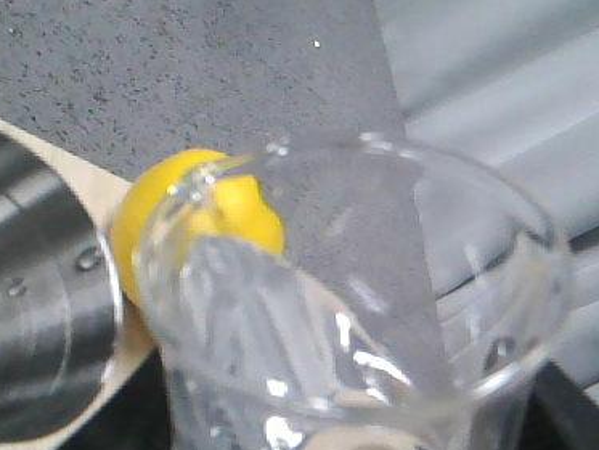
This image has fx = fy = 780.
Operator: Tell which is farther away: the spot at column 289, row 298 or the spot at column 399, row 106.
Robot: The spot at column 399, row 106 sits farther back.
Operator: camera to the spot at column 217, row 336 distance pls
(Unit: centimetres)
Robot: The camera is 11.5 cm from the spot at column 217, row 336.
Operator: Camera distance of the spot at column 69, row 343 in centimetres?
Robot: 13.0 cm.
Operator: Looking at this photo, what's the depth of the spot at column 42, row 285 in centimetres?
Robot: Roughly 13.1 cm.
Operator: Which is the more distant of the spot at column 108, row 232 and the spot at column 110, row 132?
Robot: That's the spot at column 110, row 132.
